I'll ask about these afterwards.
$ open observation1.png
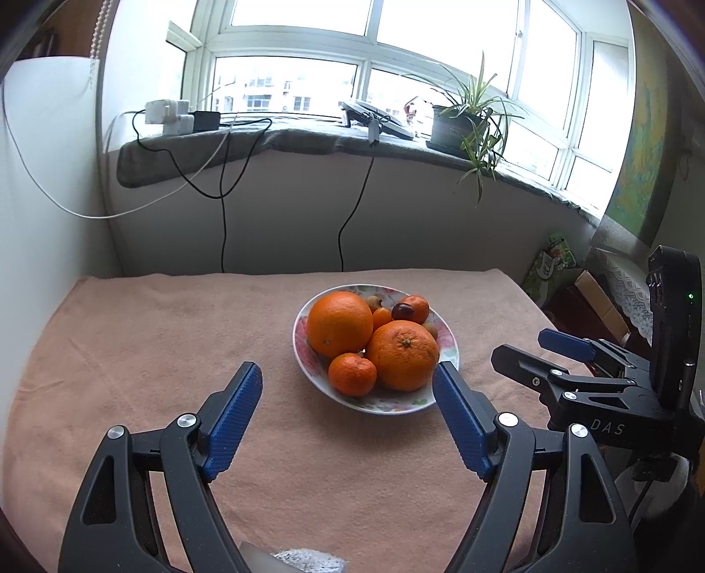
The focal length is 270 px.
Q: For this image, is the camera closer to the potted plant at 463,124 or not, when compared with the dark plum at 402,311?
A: nope
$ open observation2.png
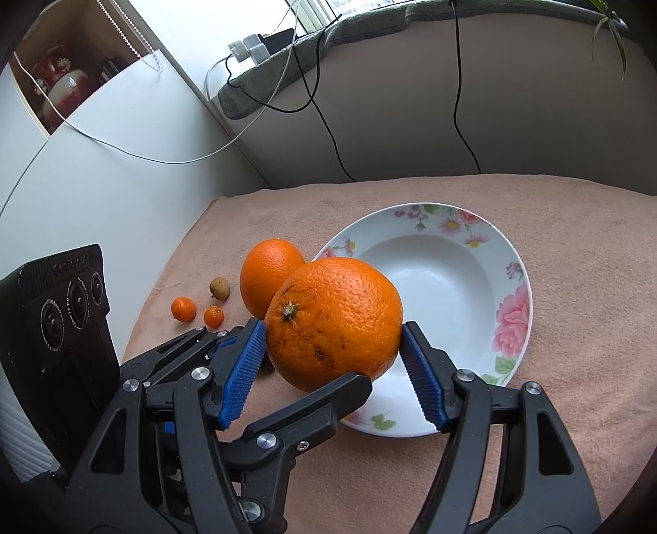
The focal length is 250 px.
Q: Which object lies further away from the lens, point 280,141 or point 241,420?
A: That would be point 280,141.
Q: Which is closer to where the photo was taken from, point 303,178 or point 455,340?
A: Point 455,340 is in front.
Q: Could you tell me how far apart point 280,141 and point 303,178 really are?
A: Approximately 10.7 cm.
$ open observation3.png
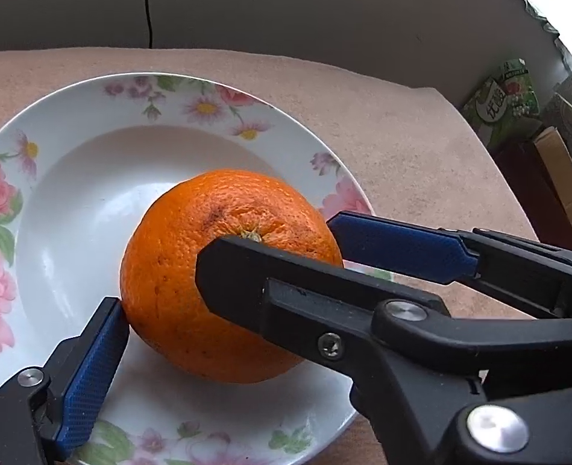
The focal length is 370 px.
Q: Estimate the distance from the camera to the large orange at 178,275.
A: I'd estimate 9.5 cm.
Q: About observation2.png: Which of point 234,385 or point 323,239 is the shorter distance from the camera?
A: Point 234,385 is the nearer one.
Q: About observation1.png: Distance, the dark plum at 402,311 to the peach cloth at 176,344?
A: Just about 25.5 cm.
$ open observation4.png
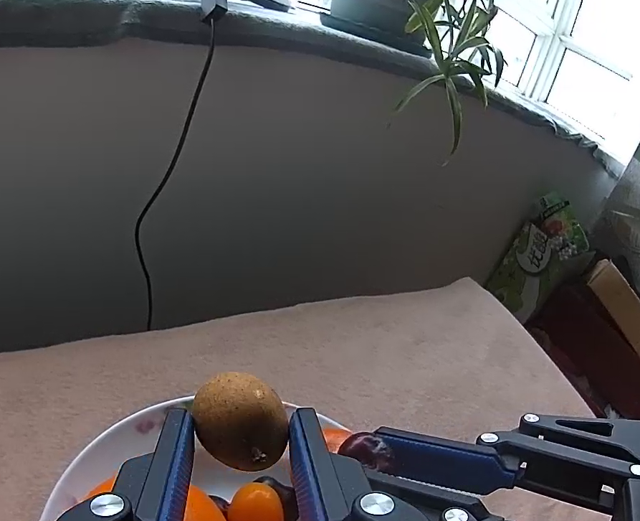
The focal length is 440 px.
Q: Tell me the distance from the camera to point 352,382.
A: About 29.2 cm from the camera.
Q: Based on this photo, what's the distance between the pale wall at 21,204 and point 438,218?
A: Roughly 52.8 cm in a straight line.
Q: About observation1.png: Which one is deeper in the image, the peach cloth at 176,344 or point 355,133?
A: Point 355,133 is the more distant one.
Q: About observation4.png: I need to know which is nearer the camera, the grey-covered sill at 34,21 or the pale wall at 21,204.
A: The grey-covered sill is closer.
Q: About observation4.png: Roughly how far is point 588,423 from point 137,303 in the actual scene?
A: Looks like 40.0 cm.
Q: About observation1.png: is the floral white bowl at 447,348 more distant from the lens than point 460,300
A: nope
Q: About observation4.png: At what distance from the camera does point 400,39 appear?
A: Somewhere near 45.6 cm.
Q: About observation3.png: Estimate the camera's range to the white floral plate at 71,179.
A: That's 13.7 cm.
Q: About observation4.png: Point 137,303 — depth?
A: 41.6 cm, roughly.
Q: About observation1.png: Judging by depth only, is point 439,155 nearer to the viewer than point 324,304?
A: nope
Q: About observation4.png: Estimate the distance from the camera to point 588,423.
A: It's about 15.3 cm away.
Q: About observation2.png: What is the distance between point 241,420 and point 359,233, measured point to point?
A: roughly 20.9 cm
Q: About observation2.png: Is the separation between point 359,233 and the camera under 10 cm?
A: nope
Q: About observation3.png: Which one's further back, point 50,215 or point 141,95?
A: Point 141,95 is further away.
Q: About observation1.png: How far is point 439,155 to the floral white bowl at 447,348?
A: Estimated: 40.8 cm.
